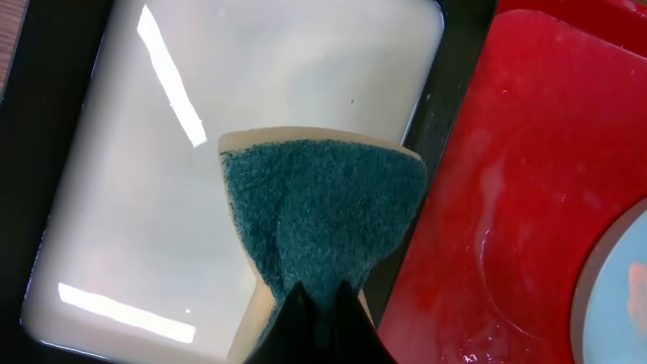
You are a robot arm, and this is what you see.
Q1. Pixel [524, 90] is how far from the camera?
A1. 7.5 in.

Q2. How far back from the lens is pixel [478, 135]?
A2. 7.6 in.

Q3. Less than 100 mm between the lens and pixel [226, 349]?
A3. No.

